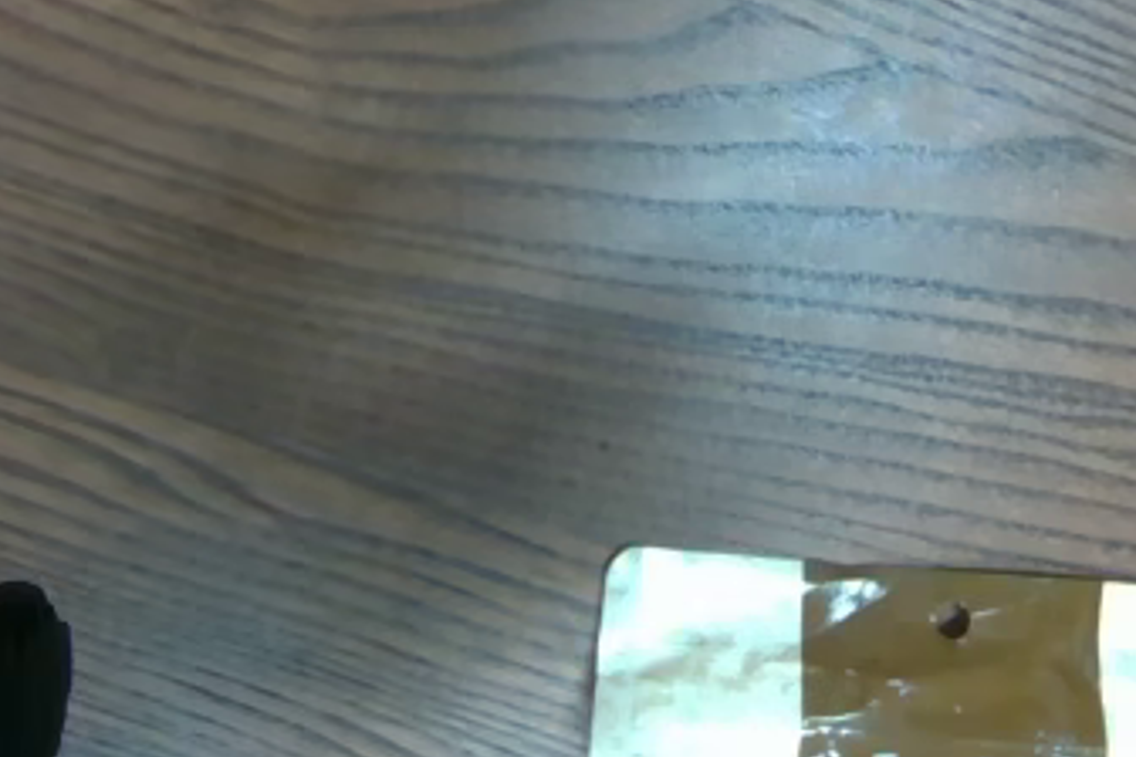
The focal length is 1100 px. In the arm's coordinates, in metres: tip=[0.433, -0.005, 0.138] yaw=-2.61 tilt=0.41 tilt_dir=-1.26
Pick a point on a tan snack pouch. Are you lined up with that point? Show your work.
Tan snack pouch: at (968, 731)
Where the gripper would land: (566, 376)
Gap right in the image: about 0.094 m
Gap up in the image: about -0.084 m
Image right, in the arm's axes = (cos(yaw), sin(yaw)) = (cos(-2.61), sin(-2.61)) = (-0.862, -0.507)
Image up, in the arm's axes = (-sin(yaw), cos(yaw)) = (0.507, -0.862)
Move = gap right * image right + gap up * image up = 0.094 * (-0.862, -0.507) + (-0.084) * (0.507, -0.862) = (-0.124, 0.025) m
New position = tip + move = (0.433, -0.005) + (-0.124, 0.025) = (0.309, 0.020) m
Distance to move = sqrt((-0.124)^2 + 0.025^2) = 0.126 m
Lined up (within 0.02 m)? 0.126 >= 0.02, so no
